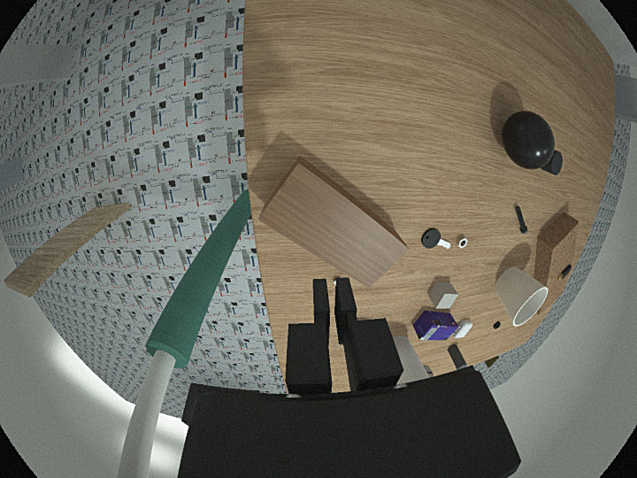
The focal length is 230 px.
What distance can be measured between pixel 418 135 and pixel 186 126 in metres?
1.080

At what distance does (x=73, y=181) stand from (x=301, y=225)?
1816 mm

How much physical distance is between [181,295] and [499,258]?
1.939ft

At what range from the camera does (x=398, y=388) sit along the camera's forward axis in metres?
0.058

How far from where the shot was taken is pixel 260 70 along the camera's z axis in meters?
0.158

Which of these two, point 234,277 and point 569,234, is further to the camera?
point 234,277

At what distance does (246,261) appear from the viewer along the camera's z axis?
1.252m

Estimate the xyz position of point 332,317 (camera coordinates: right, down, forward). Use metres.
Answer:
(0.019, 0.108, 0.304)

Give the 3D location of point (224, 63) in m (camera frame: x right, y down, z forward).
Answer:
(-0.417, -0.778, 0.747)

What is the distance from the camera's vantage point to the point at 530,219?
250 millimetres

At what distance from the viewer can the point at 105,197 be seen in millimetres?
974

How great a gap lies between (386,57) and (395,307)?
0.306 meters

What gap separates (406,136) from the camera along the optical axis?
0.637ft

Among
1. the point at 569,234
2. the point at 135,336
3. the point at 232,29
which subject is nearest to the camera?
the point at 569,234

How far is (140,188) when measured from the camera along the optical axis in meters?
0.983

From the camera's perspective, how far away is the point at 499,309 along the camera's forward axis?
0.348m

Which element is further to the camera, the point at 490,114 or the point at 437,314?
the point at 437,314
